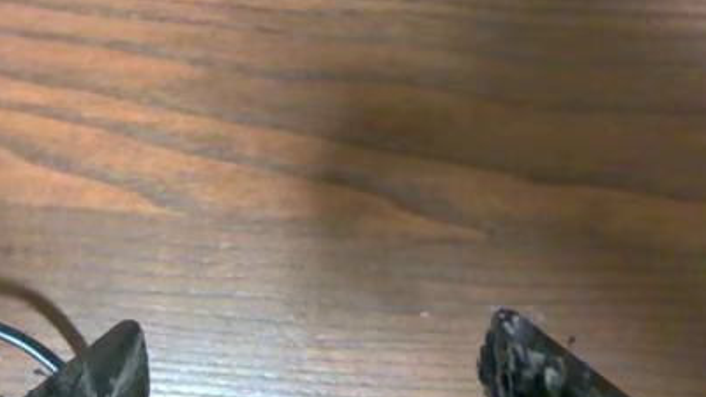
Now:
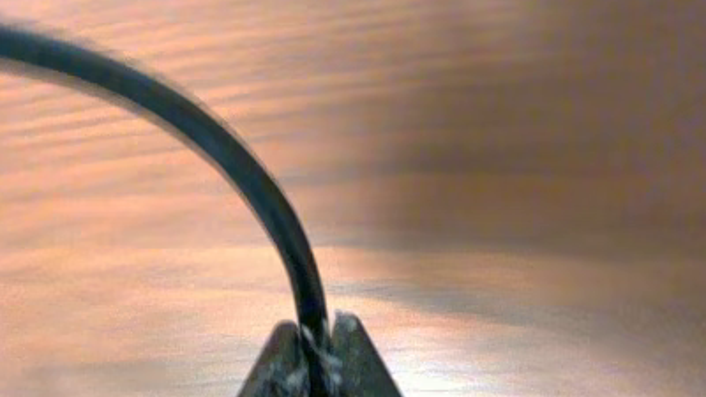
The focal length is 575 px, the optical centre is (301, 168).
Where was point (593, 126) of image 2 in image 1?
[558, 80]
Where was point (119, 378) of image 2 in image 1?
[85, 241]
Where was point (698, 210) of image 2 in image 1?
[627, 163]
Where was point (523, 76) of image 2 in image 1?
[508, 28]
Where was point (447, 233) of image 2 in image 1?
[423, 150]
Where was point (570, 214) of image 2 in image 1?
[528, 150]
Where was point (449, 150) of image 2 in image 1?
[436, 79]
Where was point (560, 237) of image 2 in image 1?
[517, 167]
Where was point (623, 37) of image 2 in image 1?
[593, 12]
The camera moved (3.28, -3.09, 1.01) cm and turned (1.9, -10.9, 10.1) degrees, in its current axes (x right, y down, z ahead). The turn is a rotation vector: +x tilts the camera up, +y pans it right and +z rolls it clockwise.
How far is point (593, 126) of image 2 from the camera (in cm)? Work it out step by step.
Match in image 1: (558, 80)
Lens distortion: small
With the camera's turn undone = (558, 80) rotated by (-1.9, 10.9, -10.1) degrees = (680, 32)
Disparity in y = 32 - 126 = -94 px
Pixels from centre = 32 - 168 = -136 px
Depth = (focal length * move down - pixels from centre * move ahead) / disparity = (575 * (-3.09) - (-136) * 1.01) / (-94) = (-1776.75 - (-137.36)) / (-94) = -1639.39 / (-94) = 17.4 cm
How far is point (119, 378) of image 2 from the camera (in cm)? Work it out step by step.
Match in image 1: (85, 241)
Lens distortion: small
With the camera's turn undone = (85, 241) rotated by (-1.9, 10.9, -10.1) degrees = (218, 282)
Disparity in x = 218 - 119 = 99 px
Pixels from centre = 218 - 301 = -83 px
Depth = (focal length * move right - pixels from centre * move ahead) / disparity = (575 * 3.28 - (-83) * 1.01) / 99 = (1886 - (-83.83)) / 99 = 1969.83 / 99 = 19.9 cm
